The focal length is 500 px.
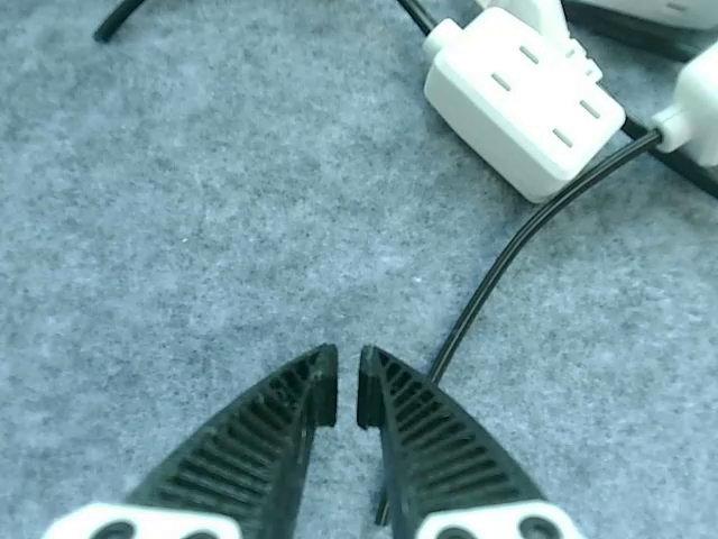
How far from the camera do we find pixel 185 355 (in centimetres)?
14.2

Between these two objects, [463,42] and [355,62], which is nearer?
[463,42]

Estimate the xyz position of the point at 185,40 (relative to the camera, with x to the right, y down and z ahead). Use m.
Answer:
(-0.057, -0.071, 0.157)

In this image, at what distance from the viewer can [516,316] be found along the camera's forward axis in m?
0.145

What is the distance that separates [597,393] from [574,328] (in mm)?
19

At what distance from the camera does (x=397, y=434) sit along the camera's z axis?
93 millimetres

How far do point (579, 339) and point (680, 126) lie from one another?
64mm

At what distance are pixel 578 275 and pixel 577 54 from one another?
0.062 meters

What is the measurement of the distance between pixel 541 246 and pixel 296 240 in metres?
0.072

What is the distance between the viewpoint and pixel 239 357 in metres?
0.142

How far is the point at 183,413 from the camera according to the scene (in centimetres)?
13.9

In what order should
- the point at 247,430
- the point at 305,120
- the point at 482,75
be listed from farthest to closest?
the point at 305,120, the point at 482,75, the point at 247,430

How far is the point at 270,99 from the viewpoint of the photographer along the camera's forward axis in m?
0.154

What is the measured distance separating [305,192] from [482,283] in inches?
2.28

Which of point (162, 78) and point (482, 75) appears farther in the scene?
point (162, 78)

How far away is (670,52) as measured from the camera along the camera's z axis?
0.156 meters

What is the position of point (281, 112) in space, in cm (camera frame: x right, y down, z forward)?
(-2.7, -4.7, 15.3)

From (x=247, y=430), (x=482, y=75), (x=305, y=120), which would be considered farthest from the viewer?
(x=305, y=120)

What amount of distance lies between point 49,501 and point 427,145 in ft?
0.474

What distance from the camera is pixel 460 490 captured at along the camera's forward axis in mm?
82

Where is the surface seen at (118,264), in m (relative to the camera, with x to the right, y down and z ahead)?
(-0.073, -0.002, 0.146)

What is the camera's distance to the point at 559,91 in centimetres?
13.3

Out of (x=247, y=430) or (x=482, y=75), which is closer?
(x=247, y=430)
